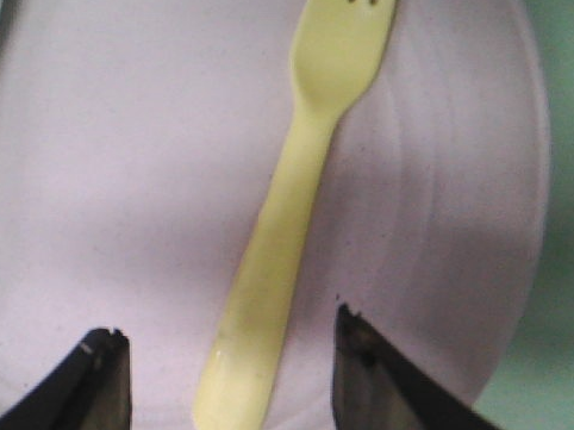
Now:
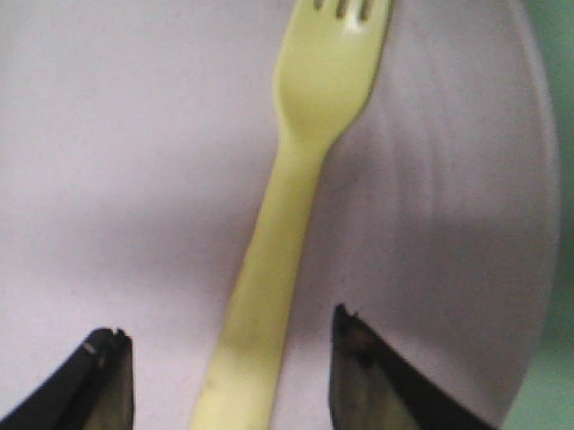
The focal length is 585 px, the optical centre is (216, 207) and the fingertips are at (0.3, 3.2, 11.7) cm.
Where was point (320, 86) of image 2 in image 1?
[333, 61]
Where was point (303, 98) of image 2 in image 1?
[316, 71]
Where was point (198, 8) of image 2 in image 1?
out of view
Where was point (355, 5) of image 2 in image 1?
out of view
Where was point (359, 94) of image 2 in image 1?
[367, 70]
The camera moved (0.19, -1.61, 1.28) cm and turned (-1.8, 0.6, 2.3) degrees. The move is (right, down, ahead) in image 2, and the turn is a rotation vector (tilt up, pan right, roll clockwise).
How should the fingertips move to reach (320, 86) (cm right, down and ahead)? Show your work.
In image 1: (333, 61)
Lens distortion: small
Without the rotation = (333, 61) rotated by (1.8, -0.6, -2.3) degrees = (321, 37)
Parallax in y = 37 - 86 = -49 px
Pixels from centre = 37 - 207 = -170 px
Depth = (focal length × move down - pixels from centre × move ahead) / parallax = (585 × (-1.61) - (-170) × 1.28) / (-49) = (-941.85 - (-217.6)) / (-49) = -724.25 / (-49) = 14.8 cm
Right of the camera = (x - centre x) × depth / focal length = (320 - 216) × 14.8 / 585 = 2.6 cm
Down from the camera = (y - centre y) × depth / focal length = (86 - 207) × 14.8 / 585 = -3.1 cm
Offset = (right, down, depth) - fingertips = (2.6, -3.1, 14.8) - (0.3, 3.2, 11.7) = (2.3, -6.3, 3.1) cm
Would closing now pinch that exact spot? no
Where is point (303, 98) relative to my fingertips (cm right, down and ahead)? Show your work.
In image 1: (316, 71)
Lens distortion: small
Without the rotation = (316, 71) rotated by (1.8, -0.6, -2.3) degrees = (305, 48)
Parallax in y = 48 - 98 = -50 px
Pixels from centre = 48 - 207 = -159 px
Depth = (focal length × move down - pixels from centre × move ahead) / parallax = (585 × (-1.61) - (-159) × 1.28) / (-50) = (-941.85 - (-203.52)) / (-50) = -738.33 / (-50) = 14.8 cm
Right of the camera = (x - centre x) × depth / focal length = (303 - 216) × 14.8 / 585 = 2.2 cm
Down from the camera = (y - centre y) × depth / focal length = (98 - 207) × 14.8 / 585 = -2.8 cm
Offset = (right, down, depth) - fingertips = (2.2, -2.8, 14.8) - (0.3, 3.2, 11.7) = (1.9, -6.0, 3.1) cm
Would closing now pinch that exact spot? no
